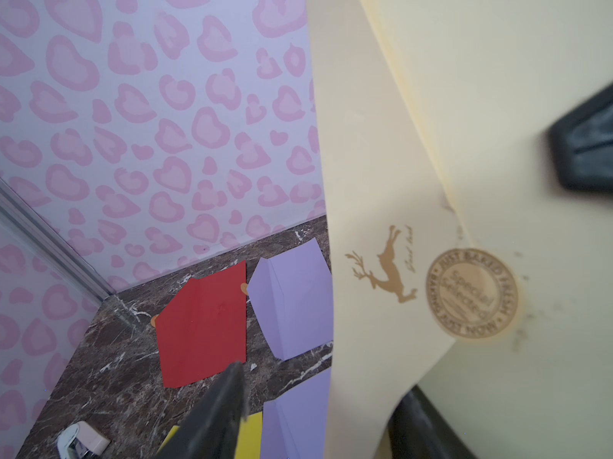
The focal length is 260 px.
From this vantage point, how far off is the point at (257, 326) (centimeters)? 43.0 cm
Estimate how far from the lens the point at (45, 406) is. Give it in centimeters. 43.4 cm
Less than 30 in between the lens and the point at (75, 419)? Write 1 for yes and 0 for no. 1
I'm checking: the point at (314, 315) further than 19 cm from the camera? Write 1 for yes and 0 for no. 1
